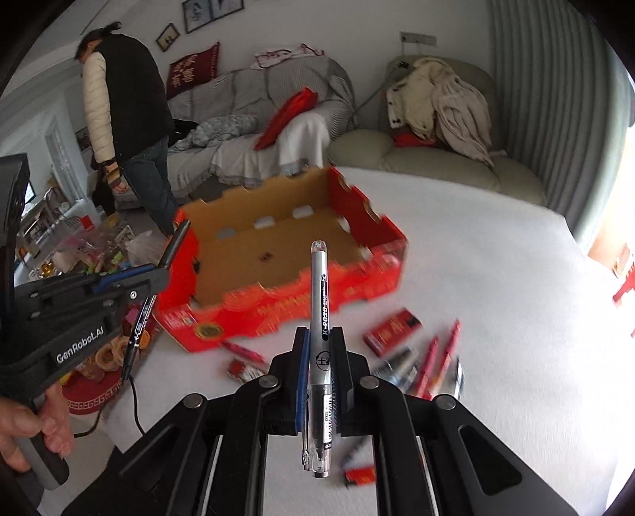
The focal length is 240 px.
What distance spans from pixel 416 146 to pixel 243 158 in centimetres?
86.8

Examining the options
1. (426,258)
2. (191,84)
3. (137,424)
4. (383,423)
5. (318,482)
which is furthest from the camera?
(191,84)

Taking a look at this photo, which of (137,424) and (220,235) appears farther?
(220,235)

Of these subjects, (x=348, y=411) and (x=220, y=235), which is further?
(x=220, y=235)

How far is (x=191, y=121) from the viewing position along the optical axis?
154.9 cm

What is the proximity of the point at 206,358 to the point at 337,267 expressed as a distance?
0.195m

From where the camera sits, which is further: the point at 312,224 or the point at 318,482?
the point at 312,224

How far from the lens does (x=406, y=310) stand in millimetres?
283

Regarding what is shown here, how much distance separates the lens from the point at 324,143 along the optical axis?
3.076 feet

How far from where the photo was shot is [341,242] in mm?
396

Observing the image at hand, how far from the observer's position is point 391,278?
0.289m

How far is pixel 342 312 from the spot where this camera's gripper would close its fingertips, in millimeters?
176

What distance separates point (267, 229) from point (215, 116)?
1689 millimetres

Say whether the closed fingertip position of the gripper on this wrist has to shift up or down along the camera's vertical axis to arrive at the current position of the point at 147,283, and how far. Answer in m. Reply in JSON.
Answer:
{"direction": "up", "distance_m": 0.028}

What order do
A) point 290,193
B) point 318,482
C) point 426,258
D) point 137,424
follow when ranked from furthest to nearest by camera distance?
1. point 290,193
2. point 426,258
3. point 137,424
4. point 318,482

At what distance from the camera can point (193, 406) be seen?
0.211 ft

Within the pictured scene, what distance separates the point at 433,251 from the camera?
1.190ft

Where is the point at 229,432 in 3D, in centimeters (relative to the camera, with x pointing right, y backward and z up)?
(-2.6, -5.5, -4.6)

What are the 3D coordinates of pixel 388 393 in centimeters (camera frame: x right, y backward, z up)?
(2.4, -7.7, -4.3)

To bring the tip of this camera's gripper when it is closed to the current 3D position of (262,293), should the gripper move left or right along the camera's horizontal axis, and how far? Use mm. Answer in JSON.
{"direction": "left", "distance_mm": 56}

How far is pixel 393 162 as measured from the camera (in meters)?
0.862

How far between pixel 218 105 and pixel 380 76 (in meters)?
1.220

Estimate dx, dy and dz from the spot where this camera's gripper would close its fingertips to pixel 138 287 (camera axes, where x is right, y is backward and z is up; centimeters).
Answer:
(-12.5, -0.6, 2.5)

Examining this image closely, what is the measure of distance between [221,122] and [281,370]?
70.80 inches

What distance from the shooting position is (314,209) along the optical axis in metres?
0.465

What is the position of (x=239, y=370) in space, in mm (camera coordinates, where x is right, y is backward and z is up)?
(-89, -246, -109)

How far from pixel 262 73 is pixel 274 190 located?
153.4 centimetres
